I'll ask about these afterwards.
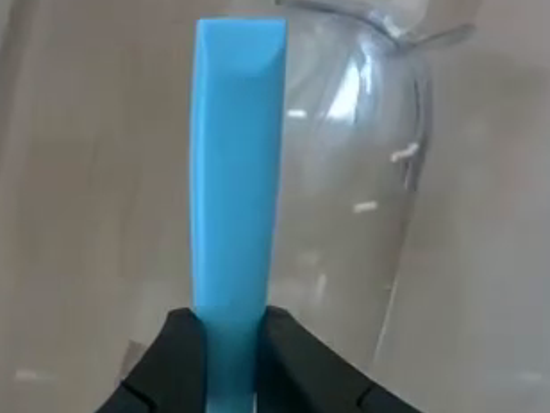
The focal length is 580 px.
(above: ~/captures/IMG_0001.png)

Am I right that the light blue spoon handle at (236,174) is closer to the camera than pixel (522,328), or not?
Yes.
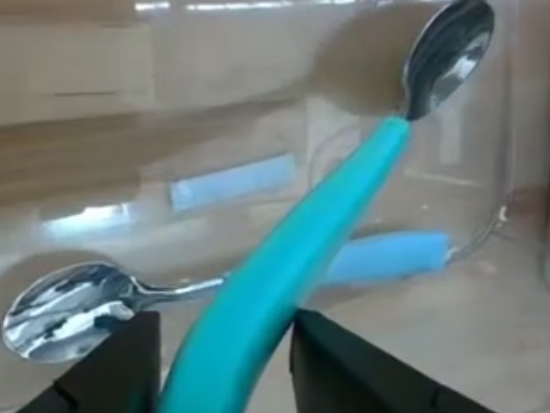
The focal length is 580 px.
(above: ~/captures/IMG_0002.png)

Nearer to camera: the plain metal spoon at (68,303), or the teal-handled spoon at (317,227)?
Pretty sure it's the teal-handled spoon.
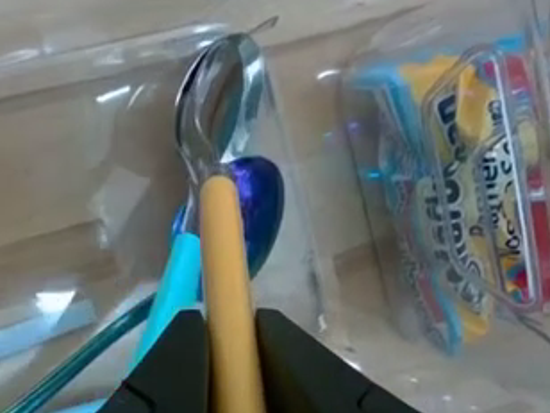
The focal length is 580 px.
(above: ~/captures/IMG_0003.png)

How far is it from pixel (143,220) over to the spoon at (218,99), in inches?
~2.1 inches
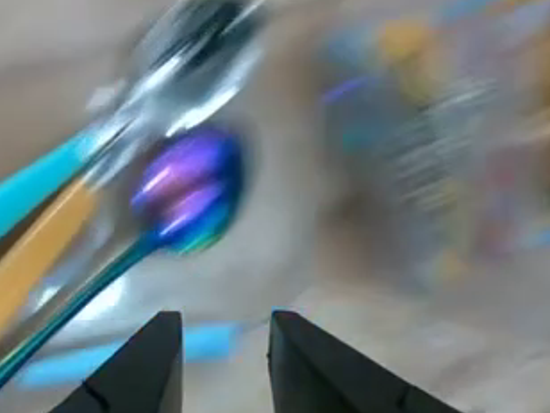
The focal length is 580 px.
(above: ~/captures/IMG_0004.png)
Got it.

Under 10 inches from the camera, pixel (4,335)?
Yes.
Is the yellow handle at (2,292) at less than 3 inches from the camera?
No.
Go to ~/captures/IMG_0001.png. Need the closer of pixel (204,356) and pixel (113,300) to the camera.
Pixel (204,356) is closer.
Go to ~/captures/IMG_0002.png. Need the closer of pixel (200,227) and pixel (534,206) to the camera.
Pixel (200,227) sits closer.
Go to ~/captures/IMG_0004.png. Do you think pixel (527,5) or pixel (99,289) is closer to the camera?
That's pixel (99,289).
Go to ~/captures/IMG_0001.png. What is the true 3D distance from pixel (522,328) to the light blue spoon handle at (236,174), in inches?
~4.1 inches
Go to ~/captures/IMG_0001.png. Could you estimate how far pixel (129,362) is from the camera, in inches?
Maybe 5.9 inches.
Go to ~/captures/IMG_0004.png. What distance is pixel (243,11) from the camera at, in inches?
It's about 10.0 inches away.
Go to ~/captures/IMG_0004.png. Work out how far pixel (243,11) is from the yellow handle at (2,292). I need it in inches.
Best guess: 6.1 inches.
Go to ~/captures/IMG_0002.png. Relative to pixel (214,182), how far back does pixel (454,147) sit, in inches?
Estimated 1.9 inches.
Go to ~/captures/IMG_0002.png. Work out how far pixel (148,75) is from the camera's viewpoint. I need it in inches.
6.6 inches.
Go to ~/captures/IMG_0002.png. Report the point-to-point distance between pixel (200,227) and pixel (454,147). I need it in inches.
My estimate is 4.2 inches.
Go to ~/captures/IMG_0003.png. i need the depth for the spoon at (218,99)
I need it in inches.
The spoon at (218,99) sits about 8.4 inches away.
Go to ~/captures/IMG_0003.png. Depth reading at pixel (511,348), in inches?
Estimated at 12.7 inches.
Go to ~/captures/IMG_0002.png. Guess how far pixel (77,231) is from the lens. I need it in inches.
Roughly 6.6 inches.
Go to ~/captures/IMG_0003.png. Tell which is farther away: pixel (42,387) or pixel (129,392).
Pixel (42,387) is deeper.
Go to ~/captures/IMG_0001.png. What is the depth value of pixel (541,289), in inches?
Depth: 6.4 inches.
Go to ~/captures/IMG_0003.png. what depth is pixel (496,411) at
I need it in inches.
Around 12.7 inches.
